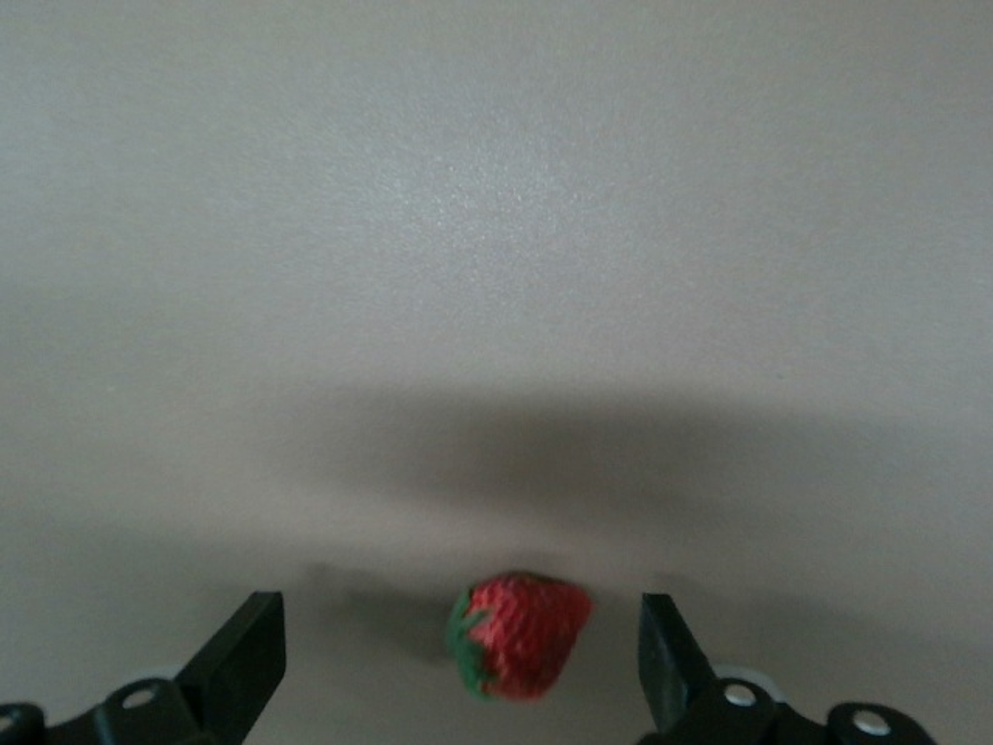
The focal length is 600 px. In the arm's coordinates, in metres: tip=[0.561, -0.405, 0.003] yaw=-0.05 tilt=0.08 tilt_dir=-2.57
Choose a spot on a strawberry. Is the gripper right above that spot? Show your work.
Strawberry: at (515, 624)
Where the gripper would land: (463, 606)
Error right in the image ~ 0.015 m
Error up in the image ~ 0.002 m
Image right, in the arm's axes = (cos(yaw), sin(yaw)) = (cos(-0.05), sin(-0.05)) = (0.999, -0.050)
Image up, in the arm's axes = (-sin(yaw), cos(yaw)) = (0.050, 0.999)
Move = error right * image right + error up * image up = 0.015 * (0.999, -0.050) + 0.002 * (0.050, 0.999) = (0.015, 0.001) m
Goal = tip + move = (0.561, -0.405) + (0.015, 0.001) = (0.576, -0.404) m
Distance to move = sqrt(0.015**2 + 0.001**2) = 0.015 m
Lined up (within 0.02 m)? 0.015 < 0.02, so yes
